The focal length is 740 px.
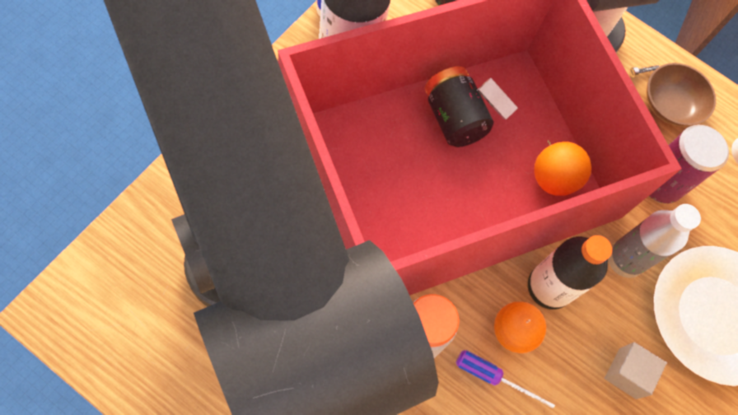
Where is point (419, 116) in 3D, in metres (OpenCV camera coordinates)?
(0.072, -0.130, 1.059)

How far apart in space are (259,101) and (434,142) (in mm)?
716

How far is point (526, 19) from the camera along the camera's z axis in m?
1.028

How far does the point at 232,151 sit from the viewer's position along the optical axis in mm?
341

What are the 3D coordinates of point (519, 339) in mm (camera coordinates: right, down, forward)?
(184, 162, 906)

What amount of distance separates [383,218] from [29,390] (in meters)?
1.151

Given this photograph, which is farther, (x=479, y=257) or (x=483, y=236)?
(x=479, y=257)

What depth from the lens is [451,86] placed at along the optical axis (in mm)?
1003

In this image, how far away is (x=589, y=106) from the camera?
100.7 cm

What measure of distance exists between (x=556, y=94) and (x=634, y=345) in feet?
1.232

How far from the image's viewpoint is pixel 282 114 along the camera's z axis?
0.355 m

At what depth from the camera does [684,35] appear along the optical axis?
2178mm

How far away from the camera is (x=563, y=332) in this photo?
969 millimetres

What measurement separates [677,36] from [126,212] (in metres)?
1.884

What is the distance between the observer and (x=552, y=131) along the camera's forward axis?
1073mm

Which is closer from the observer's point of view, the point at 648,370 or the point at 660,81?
the point at 648,370

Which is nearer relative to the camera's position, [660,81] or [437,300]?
[437,300]
